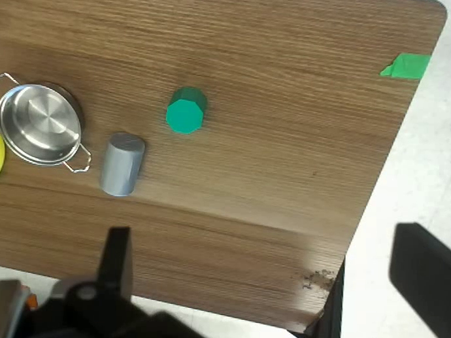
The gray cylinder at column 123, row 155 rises 2.0 inches from the table.
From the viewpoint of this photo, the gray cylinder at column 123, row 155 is 20.5 inches away.
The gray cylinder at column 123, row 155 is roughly 1.6 inches across.
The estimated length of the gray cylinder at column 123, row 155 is 2.8 inches.
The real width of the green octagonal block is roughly 1.5 inches.
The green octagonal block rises 1.9 inches from the table.
